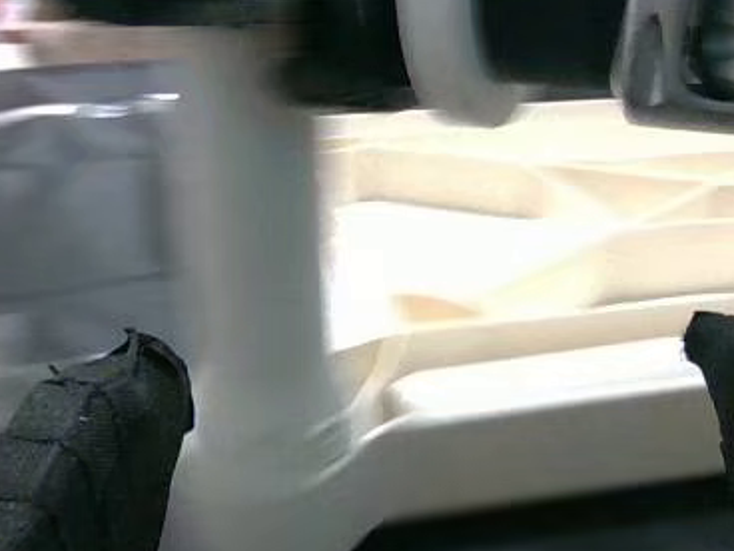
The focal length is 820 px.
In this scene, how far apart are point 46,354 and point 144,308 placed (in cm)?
5.0

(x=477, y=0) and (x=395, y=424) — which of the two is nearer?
(x=477, y=0)

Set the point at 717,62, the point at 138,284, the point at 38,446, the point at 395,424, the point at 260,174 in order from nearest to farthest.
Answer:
the point at 38,446, the point at 717,62, the point at 260,174, the point at 395,424, the point at 138,284

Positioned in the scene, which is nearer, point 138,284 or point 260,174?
point 260,174

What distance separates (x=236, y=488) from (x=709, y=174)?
277 mm

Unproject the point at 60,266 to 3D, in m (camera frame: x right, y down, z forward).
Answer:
(-0.154, -0.005, 0.417)

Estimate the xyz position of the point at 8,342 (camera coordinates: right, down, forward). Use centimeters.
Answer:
(-15.1, 2.8, 34.8)

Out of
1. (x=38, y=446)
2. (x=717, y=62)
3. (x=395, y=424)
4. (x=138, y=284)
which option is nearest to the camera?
(x=38, y=446)

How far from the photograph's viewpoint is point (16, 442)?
75 mm

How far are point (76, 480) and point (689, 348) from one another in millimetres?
77

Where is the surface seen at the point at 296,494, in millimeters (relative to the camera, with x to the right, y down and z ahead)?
(-17, 54, 203)

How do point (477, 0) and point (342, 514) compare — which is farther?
point (342, 514)

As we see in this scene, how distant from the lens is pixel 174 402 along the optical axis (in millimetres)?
96

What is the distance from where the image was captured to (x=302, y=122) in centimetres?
16.1

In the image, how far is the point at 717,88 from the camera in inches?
4.52

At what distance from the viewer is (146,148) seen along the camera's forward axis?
58.8cm

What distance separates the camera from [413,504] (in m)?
0.228

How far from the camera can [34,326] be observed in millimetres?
361

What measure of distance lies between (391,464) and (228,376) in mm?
53

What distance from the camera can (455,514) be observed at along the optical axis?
237 mm

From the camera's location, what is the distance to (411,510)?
230 millimetres

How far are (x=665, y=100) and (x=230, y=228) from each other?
3.66 inches
